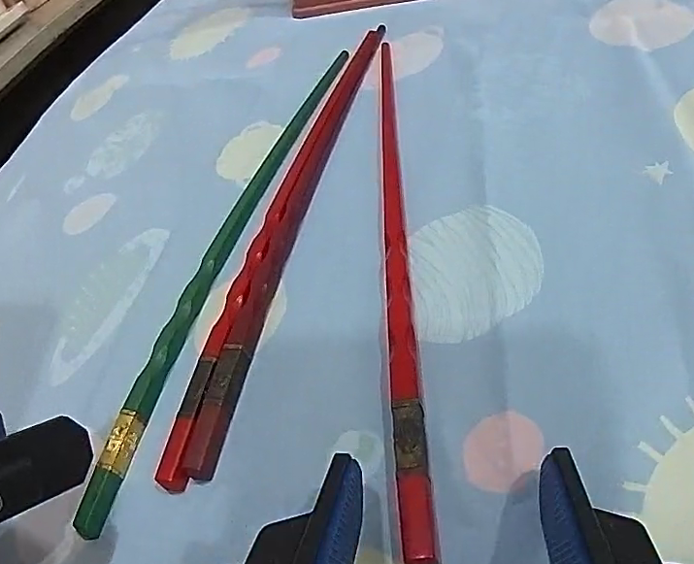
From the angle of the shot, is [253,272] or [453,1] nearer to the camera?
[253,272]

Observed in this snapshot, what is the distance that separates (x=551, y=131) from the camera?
19.4 centimetres

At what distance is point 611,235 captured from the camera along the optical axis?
155 millimetres

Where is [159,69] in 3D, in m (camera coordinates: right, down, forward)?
(-0.125, -0.137, 0.363)

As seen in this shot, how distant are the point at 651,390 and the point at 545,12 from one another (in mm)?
206

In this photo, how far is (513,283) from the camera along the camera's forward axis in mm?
156

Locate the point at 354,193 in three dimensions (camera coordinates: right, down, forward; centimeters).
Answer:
(0.2, -3.0, 20.5)

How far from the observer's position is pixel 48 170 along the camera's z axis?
1.079 feet

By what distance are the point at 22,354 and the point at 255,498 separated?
5.33 inches

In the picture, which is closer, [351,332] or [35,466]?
[35,466]

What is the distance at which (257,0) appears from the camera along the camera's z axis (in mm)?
393

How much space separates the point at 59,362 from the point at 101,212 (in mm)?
86

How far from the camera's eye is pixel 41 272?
25.2 cm

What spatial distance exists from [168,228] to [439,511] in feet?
0.525

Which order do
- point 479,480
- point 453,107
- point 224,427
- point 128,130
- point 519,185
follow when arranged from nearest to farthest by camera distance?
point 479,480, point 224,427, point 519,185, point 453,107, point 128,130

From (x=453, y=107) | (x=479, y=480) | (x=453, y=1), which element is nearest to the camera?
(x=479, y=480)

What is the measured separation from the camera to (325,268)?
18.5 cm

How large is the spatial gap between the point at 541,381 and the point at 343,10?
27.3cm

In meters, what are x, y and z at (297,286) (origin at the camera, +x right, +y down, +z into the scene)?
(-0.015, 0.001, 0.184)

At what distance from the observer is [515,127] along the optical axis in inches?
7.92

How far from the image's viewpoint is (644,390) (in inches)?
4.83

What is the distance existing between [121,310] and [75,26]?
1.645 ft

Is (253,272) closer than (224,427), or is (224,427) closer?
(224,427)
